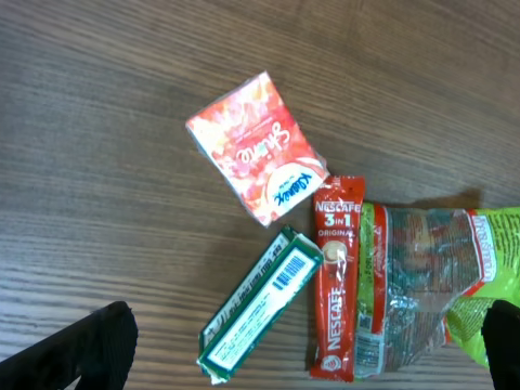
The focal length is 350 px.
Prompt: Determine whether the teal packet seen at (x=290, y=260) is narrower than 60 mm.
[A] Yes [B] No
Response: A

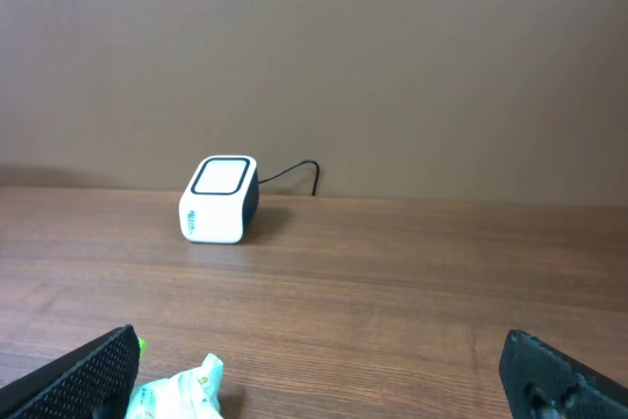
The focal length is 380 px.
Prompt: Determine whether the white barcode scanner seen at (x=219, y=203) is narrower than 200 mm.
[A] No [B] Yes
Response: B

